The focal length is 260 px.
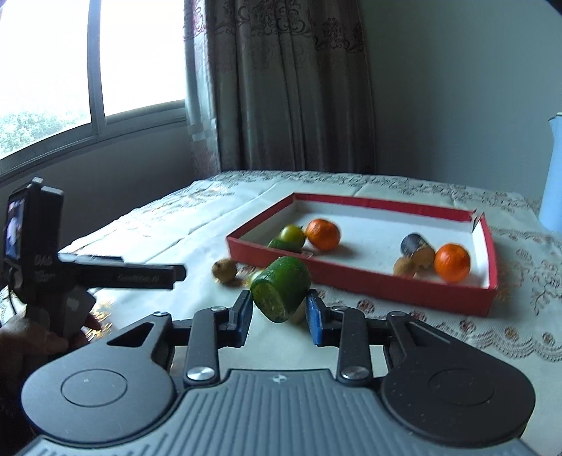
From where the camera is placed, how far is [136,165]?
0.87 metres

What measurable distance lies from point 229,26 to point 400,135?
3.048ft

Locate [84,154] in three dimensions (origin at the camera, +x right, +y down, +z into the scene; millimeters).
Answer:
(-722, -294, 747)

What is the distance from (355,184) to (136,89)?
0.89 metres

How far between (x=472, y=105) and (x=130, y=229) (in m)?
1.28

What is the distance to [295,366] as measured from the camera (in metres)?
0.19

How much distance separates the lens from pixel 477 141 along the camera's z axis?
2.729 feet

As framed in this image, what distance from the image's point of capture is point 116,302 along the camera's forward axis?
0.27m

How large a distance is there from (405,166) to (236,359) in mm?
1277

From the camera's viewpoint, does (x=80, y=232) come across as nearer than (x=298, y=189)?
No

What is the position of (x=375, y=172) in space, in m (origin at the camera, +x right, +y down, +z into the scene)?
(0.532, -0.337, 1.348)

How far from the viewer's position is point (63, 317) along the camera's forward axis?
153 mm

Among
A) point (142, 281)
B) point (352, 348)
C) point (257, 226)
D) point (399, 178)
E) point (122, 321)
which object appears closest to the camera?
point (352, 348)

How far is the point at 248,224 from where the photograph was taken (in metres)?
0.37

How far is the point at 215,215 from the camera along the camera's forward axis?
498 mm

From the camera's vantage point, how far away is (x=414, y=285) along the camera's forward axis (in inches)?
8.39

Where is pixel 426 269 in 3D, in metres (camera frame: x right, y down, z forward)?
(0.171, 0.042, 0.268)

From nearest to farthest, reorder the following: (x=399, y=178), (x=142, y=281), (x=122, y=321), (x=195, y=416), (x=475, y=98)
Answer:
(x=195, y=416), (x=142, y=281), (x=122, y=321), (x=399, y=178), (x=475, y=98)

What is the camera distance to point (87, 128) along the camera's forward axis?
749 mm

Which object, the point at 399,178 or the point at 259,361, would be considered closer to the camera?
the point at 259,361

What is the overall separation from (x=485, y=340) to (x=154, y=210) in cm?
64.8

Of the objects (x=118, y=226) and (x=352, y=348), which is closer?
(x=352, y=348)

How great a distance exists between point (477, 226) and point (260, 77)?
2.797ft
